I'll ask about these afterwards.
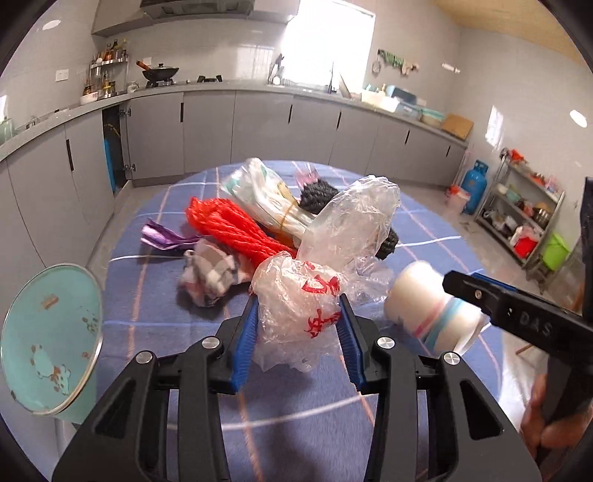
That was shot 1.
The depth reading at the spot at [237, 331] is 3 inches.
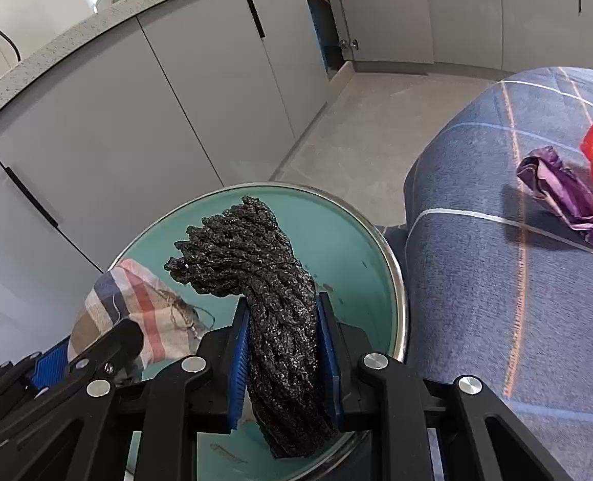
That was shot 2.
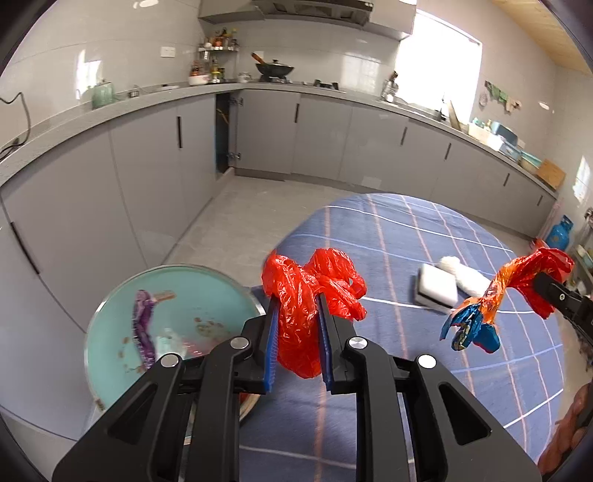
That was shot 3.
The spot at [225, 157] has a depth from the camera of 68 inches.
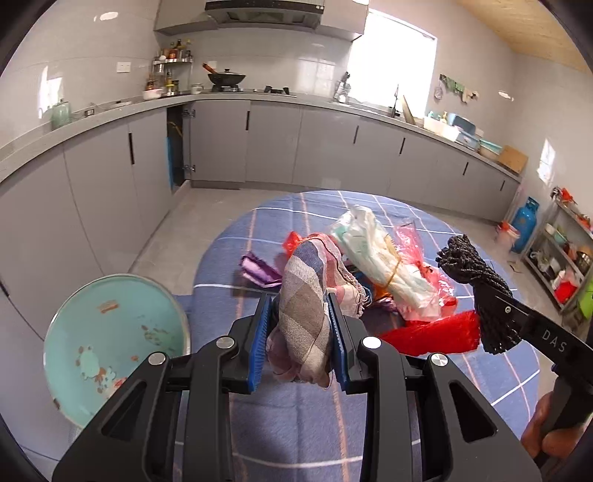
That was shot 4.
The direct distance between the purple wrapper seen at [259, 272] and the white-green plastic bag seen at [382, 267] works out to 5 inches.
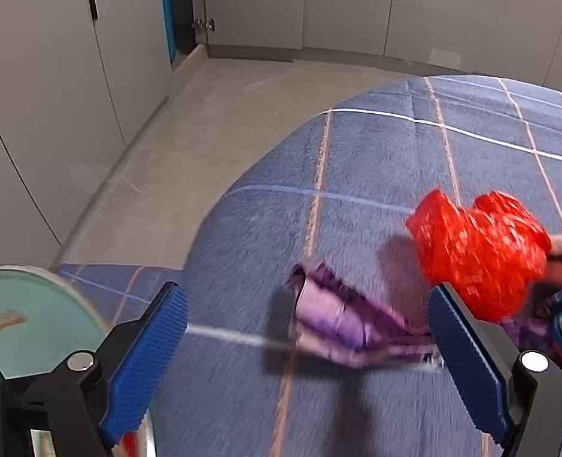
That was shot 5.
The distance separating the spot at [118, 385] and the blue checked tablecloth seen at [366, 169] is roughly 8 inches.
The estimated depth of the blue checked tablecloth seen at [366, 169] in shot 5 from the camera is 9 inches.
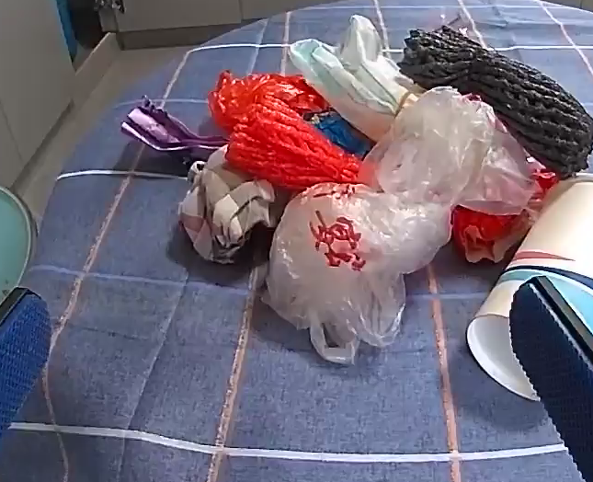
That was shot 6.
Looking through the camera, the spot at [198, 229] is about 11 inches away.
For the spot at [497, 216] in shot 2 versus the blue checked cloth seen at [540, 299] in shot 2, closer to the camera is the blue checked cloth seen at [540, 299] in shot 2.
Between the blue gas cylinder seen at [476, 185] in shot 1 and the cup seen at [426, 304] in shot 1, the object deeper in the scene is the blue gas cylinder.
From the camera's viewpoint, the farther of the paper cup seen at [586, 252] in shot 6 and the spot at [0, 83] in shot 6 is the spot at [0, 83] in shot 6.
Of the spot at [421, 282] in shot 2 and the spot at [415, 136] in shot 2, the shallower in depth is the spot at [421, 282] in shot 2.
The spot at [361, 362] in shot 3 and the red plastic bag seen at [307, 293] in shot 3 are 2 inches apart.
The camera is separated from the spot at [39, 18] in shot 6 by 51 inches.
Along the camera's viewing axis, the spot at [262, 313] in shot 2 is 4 inches out.
